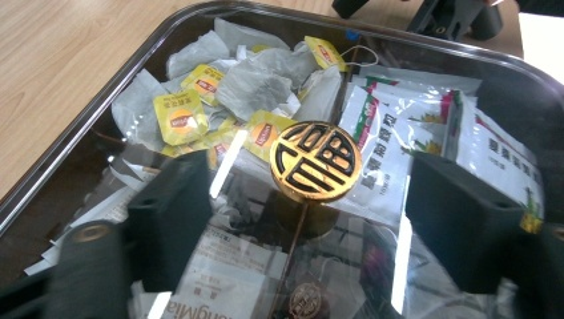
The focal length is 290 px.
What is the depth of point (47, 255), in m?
0.148
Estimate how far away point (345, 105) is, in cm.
15.7
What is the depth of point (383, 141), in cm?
15.2
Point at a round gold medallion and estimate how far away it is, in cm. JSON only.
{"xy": [315, 164], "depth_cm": 10.2}
